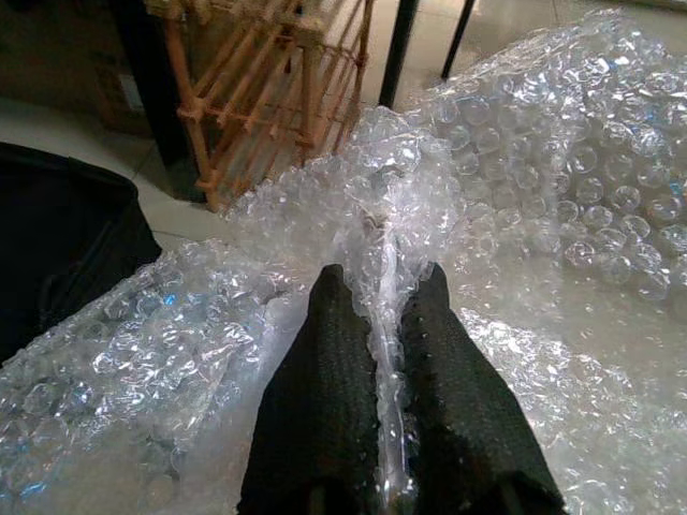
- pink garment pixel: Pink garment not visible.
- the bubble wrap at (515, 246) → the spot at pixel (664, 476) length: 2.6 inches.
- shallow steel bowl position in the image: No shallow steel bowl in view.
